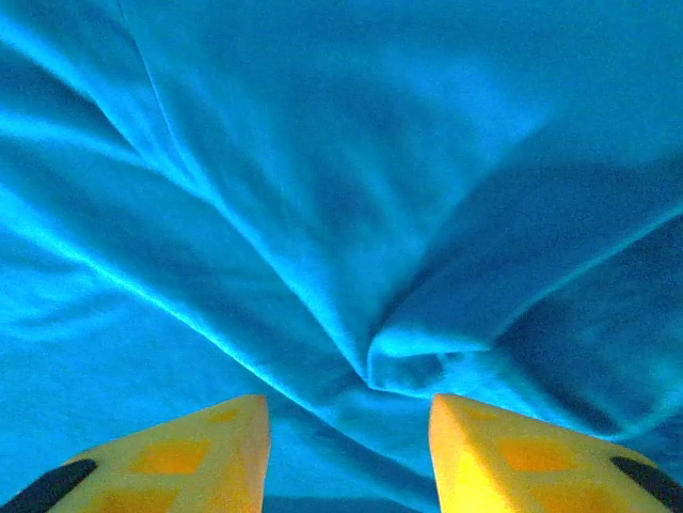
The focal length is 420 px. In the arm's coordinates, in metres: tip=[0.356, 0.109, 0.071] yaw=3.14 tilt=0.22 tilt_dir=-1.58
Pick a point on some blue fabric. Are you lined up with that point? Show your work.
Blue fabric: pixel (347, 211)
Going straight down, the gripper lands at: (348, 321)
Error right in the image ≈ 0.001 m
Error up in the image ≈ 0.038 m
Image right, in the arm's axes = (cos(yaw), sin(yaw)) = (cos(3.14), sin(3.14)) = (-1.000, 0.002)
Image up, in the arm's axes = (-sin(yaw), cos(yaw)) = (-0.002, -1.000)
Move = error right * image right + error up * image up = 0.001 * (-1.000, 0.002) + 0.038 * (-0.002, -1.000) = (-0.001, -0.038) m
New position = tip + move = (0.356, 0.109) + (-0.001, -0.038) = (0.355, 0.071) m
Distance to move = sqrt((-0.001)^2 + (-0.038)^2) = 0.038 m
Lined up (within 0.02 m)? 0.038 >= 0.02, so no
